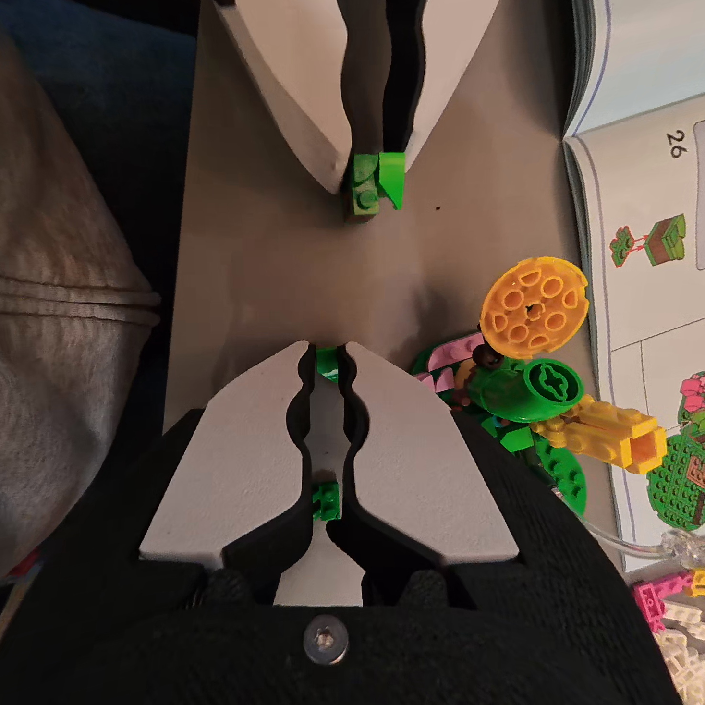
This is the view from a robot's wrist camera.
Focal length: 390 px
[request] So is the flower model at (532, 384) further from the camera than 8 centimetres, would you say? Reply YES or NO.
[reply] YES
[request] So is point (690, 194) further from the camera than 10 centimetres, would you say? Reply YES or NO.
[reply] YES
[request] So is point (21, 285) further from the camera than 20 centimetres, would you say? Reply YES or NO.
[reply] NO
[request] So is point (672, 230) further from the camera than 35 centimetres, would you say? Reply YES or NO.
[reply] NO
